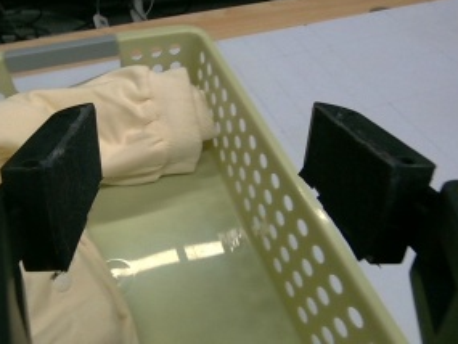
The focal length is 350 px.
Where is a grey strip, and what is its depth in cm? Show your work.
Pixel: (61, 53)
Endpoints: (7, 62), (116, 45)
Size in the image = √((116 - 7)² + (62 - 45)²) = 110 px
Physical size ≈ 7.6 cm
Distance from the camera = focal length × physical size / size in the image = 350 × 7.6 / 110 = 24.2 cm
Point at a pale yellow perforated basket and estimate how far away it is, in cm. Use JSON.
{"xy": [264, 192], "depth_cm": 20.9}
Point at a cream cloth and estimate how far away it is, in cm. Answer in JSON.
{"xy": [124, 131], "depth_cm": 24.5}
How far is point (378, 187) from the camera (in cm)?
7.8
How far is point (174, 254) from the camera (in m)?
0.236
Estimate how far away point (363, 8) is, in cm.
49.0
